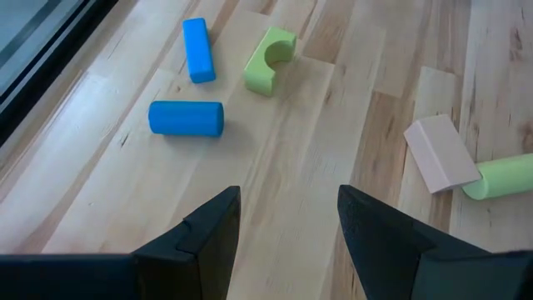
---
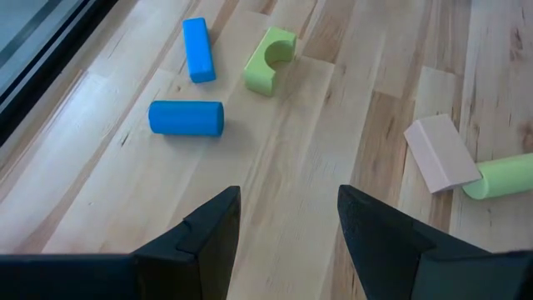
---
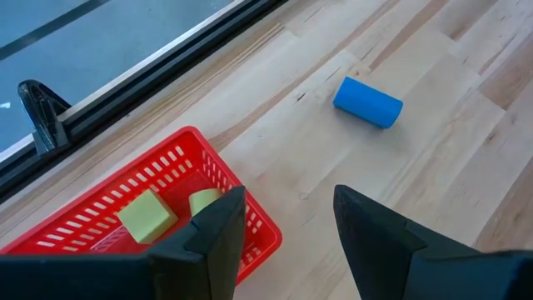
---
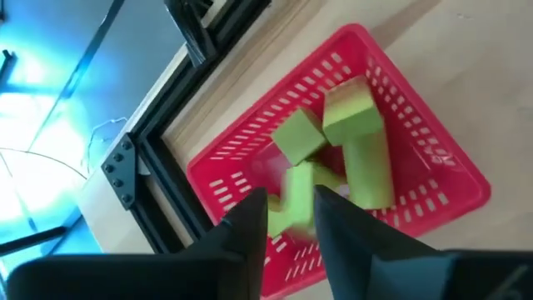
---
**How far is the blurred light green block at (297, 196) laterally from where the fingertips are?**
right: 1 cm

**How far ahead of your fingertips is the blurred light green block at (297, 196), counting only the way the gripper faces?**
around 6 cm

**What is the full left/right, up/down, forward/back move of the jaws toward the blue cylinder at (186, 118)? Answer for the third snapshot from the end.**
left: 8 cm, up: 0 cm, forward: 14 cm

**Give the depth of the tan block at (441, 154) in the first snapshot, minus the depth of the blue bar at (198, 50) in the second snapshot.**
-6 cm

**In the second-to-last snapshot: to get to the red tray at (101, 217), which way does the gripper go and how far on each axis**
left: 14 cm, down: 7 cm, forward: 8 cm

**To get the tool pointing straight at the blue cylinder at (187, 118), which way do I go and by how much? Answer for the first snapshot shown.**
left: 8 cm, up: 0 cm

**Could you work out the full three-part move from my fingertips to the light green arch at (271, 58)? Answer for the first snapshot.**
left: 1 cm, up: 5 cm, forward: 19 cm

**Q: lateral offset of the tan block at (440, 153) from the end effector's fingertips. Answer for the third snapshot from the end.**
right: 13 cm

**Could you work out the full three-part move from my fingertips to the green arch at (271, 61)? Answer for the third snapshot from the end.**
left: 1 cm, up: 5 cm, forward: 19 cm

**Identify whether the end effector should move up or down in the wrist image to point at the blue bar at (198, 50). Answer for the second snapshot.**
up

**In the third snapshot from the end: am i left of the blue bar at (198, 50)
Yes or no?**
no

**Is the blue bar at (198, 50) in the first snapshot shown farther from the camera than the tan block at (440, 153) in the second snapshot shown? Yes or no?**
yes

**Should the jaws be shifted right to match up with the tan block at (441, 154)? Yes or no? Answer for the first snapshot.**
yes

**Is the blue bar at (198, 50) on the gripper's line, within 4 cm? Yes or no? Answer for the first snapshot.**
no

